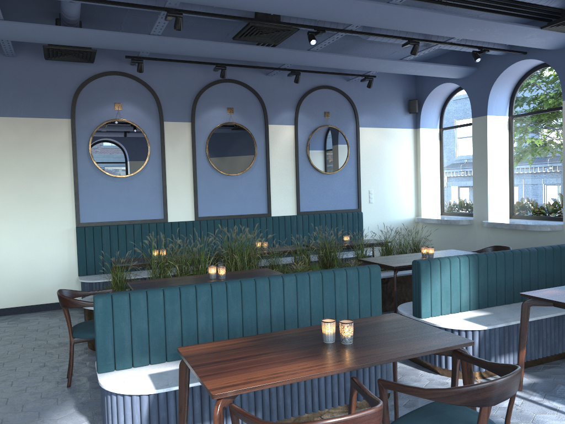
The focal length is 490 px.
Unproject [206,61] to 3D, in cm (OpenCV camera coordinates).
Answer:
(-120, -237, 768)

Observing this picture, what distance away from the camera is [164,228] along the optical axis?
743 centimetres

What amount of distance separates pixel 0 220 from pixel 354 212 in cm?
555

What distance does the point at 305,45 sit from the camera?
7885 millimetres

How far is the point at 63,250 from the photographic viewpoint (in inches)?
272

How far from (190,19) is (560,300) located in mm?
5474

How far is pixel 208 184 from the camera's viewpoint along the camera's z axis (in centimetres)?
775

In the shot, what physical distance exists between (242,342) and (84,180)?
5.17 meters

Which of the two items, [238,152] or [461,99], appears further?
[461,99]

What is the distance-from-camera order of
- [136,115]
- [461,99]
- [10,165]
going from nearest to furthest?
[10,165], [136,115], [461,99]

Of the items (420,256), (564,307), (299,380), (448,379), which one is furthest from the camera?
(420,256)

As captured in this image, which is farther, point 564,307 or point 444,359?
point 444,359

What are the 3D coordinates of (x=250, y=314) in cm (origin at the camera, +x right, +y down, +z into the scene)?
(-23, 74, 354)

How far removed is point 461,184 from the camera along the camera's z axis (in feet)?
29.8

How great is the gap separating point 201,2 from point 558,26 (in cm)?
427

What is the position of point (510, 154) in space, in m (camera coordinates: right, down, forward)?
(3.74, -0.94, 8.03)

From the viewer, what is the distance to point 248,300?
3.53 meters

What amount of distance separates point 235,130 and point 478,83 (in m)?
4.02

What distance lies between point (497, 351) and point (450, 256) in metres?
0.86

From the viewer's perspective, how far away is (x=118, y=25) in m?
6.69

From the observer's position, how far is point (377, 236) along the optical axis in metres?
9.11

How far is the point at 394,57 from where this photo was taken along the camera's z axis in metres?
8.76

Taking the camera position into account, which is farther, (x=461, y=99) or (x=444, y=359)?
(x=461, y=99)
